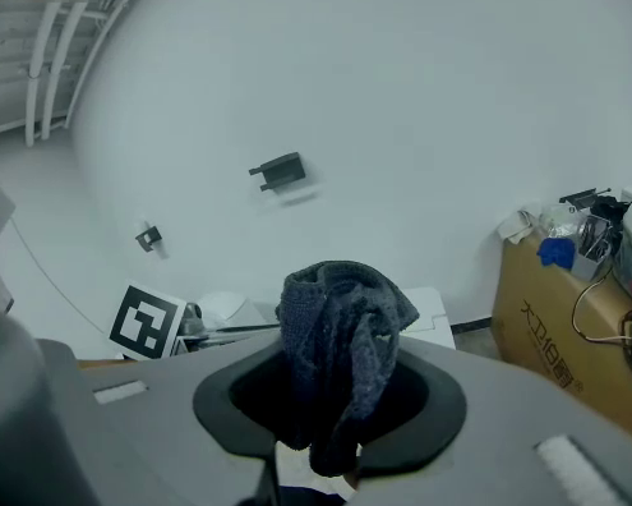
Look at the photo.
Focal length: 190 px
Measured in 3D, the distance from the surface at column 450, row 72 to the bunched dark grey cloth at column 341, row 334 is 78.3 centimeters.
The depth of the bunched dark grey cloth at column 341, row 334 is 8.1 centimeters.
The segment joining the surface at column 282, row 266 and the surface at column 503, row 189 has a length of 102.6 centimeters.
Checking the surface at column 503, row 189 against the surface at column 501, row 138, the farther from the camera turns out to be the surface at column 503, row 189.
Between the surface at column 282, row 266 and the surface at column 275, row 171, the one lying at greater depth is the surface at column 282, row 266.
